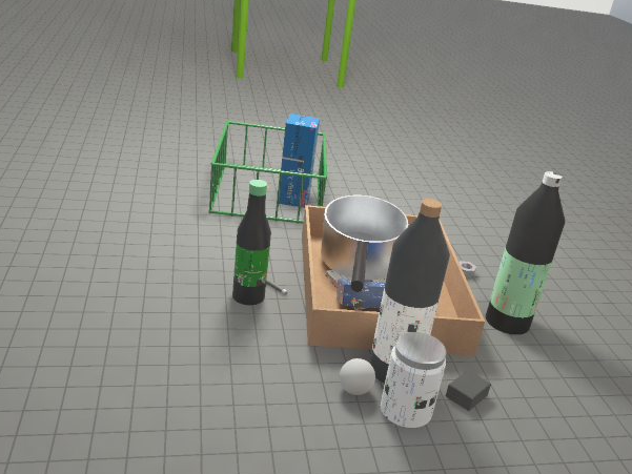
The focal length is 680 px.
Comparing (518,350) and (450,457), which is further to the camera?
(518,350)

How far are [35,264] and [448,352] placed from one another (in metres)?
0.774

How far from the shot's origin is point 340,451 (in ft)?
3.154

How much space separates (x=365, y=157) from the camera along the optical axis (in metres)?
2.004

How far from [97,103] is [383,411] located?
1.476 meters

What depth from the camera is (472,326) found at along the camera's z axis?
1.169m

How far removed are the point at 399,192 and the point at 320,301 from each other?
60.2 cm

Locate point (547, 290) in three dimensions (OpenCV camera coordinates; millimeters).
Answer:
(496, 115, 1439)

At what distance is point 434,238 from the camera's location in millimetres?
996

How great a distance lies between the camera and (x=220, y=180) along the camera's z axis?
1711 millimetres

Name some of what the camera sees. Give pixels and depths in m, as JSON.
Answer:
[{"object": "jar", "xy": [413, 379], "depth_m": 0.969}, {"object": "bottle", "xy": [527, 259], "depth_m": 1.200}, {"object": "block", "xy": [468, 390], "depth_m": 1.070}]

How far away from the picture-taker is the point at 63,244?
4.494ft

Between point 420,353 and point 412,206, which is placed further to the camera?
point 412,206

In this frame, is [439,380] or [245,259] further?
[245,259]

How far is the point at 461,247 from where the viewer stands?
1568 millimetres

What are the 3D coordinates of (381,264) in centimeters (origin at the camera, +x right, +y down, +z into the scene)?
(12.9, 5.4, 134.4)

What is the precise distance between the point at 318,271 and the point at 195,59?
1.582m

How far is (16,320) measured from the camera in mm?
1143
